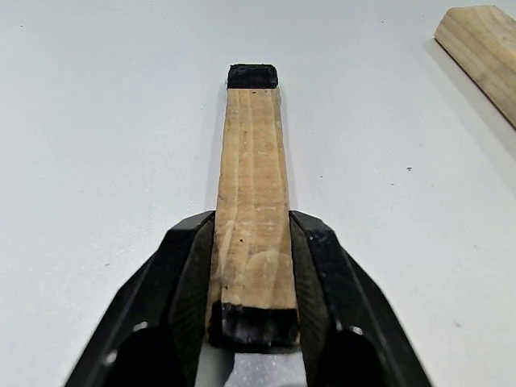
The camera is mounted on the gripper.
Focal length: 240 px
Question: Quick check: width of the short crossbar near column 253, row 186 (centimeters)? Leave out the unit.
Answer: 2.9

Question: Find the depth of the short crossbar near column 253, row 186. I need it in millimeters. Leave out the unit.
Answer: 103

